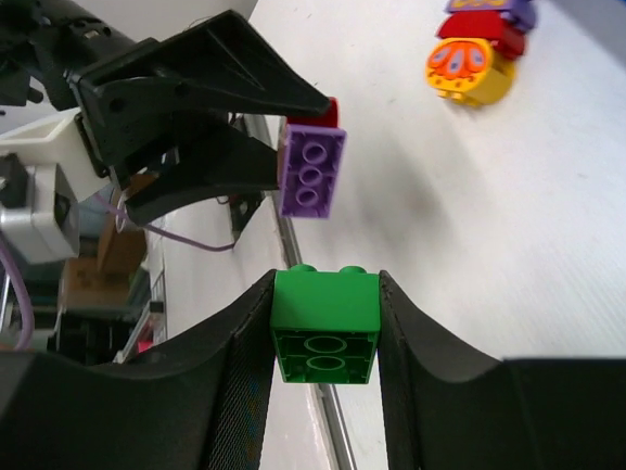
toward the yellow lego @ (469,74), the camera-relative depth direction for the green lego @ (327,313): farther
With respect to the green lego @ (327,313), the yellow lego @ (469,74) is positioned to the right in the frame.
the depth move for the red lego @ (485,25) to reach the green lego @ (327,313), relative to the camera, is closer
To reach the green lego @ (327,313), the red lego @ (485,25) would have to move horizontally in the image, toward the left.
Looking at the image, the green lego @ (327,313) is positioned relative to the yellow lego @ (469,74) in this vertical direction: down.
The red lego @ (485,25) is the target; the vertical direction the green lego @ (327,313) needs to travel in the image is up.
